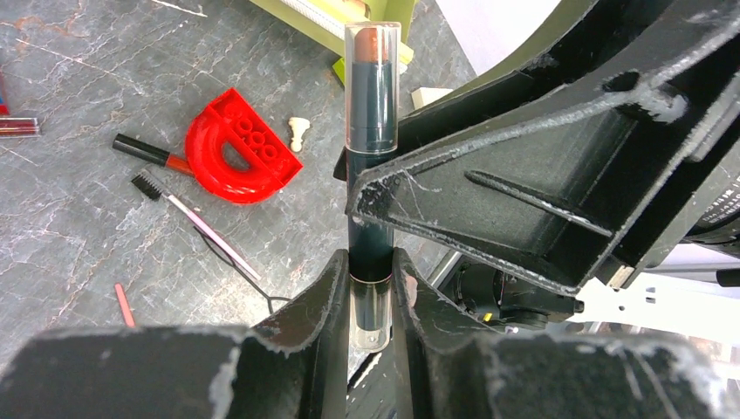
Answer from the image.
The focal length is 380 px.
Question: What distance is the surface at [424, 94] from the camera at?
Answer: 49.5 centimetres

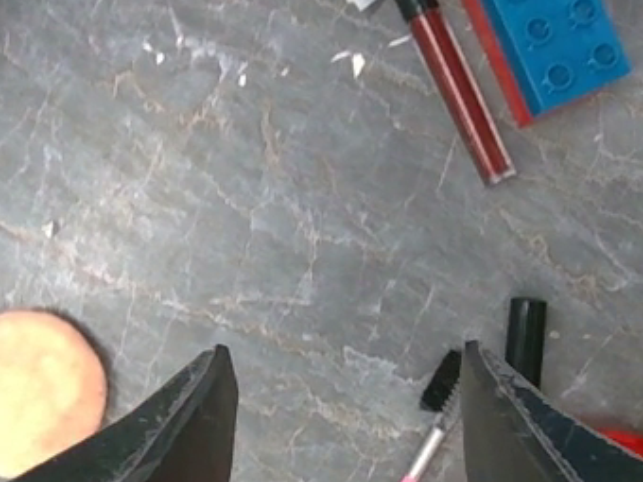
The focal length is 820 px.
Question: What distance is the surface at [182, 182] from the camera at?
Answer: 30.3 centimetres

